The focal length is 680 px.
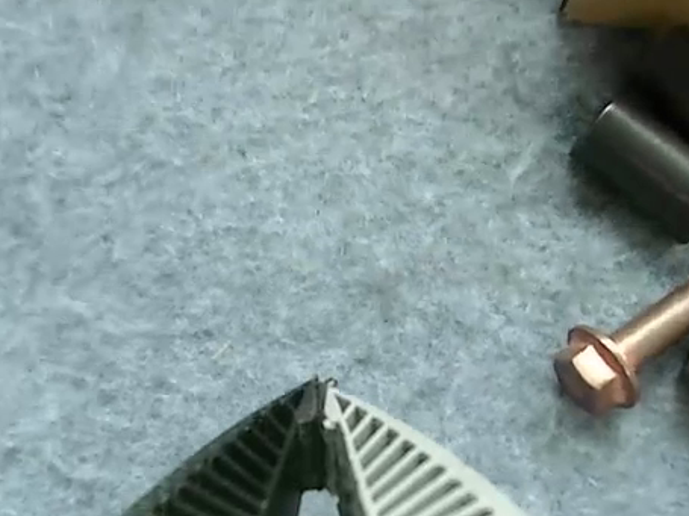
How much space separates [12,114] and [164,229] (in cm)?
5.1

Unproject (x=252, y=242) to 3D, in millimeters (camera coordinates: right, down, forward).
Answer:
(-22, -4, 166)

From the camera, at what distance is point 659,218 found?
154 mm

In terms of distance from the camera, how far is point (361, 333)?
0.520ft

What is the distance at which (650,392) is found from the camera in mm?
151

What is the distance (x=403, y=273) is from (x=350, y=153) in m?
0.03

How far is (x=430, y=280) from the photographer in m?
0.16

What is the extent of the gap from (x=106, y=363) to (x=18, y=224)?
0.04 m

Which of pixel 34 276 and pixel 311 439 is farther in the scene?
pixel 34 276

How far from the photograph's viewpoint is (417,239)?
0.16 metres

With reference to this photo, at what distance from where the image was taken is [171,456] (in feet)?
0.51

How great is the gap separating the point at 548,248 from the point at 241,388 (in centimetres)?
7.9

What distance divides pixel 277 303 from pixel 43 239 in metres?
0.06

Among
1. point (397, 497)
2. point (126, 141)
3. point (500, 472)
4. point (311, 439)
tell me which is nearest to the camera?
point (397, 497)

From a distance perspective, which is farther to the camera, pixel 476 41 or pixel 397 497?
pixel 476 41

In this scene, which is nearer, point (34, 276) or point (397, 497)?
point (397, 497)

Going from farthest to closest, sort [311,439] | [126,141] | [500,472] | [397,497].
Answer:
1. [126,141]
2. [500,472]
3. [311,439]
4. [397,497]

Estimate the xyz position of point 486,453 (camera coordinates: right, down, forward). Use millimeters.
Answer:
(32, 44, 150)

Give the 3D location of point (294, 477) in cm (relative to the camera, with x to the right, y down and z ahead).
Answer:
(-0.8, 3.7, 11.2)

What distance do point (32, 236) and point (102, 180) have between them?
2.1cm

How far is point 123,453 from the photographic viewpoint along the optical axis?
0.510 feet

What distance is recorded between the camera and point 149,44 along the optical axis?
0.592 ft

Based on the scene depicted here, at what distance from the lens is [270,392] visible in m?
0.16
